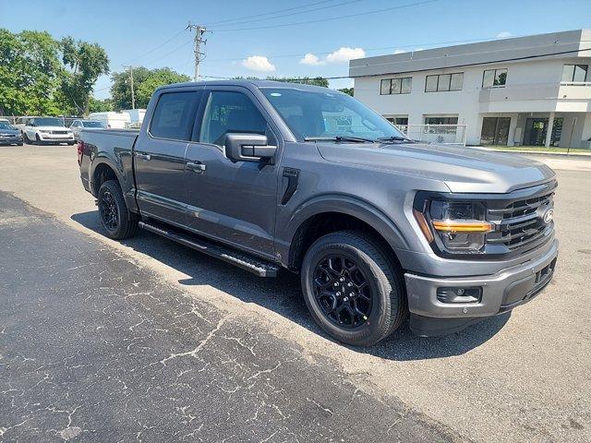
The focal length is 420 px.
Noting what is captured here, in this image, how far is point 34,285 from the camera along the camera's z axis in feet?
14.0

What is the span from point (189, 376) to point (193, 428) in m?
0.50

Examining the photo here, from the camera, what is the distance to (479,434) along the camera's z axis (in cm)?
234

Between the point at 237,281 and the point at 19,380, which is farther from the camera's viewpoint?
the point at 237,281

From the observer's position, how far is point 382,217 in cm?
281

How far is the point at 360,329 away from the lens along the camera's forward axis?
3.08m

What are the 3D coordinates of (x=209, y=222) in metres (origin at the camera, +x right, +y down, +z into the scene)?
(-0.85, 0.01, 4.14)

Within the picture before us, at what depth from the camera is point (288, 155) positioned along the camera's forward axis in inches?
133

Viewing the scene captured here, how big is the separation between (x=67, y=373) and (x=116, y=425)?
712 mm

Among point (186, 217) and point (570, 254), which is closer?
point (186, 217)

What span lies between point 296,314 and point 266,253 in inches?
24.1

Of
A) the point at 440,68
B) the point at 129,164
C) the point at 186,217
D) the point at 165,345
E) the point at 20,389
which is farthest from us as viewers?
the point at 440,68

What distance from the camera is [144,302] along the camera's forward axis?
394 cm

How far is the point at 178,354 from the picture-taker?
3.05 metres

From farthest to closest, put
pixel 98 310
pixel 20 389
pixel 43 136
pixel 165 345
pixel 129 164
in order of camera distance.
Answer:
1. pixel 43 136
2. pixel 129 164
3. pixel 98 310
4. pixel 165 345
5. pixel 20 389

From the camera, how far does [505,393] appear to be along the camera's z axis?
2693 millimetres

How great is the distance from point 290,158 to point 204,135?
1.28 metres

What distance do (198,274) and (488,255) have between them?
307 centimetres

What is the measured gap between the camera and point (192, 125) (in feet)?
14.5

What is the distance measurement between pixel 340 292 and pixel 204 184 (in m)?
1.76

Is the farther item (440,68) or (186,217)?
(440,68)

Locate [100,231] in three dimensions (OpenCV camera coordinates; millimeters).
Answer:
(-2988, 148, 6453)

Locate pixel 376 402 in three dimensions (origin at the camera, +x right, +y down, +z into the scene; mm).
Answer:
(493, 1107, 2574)
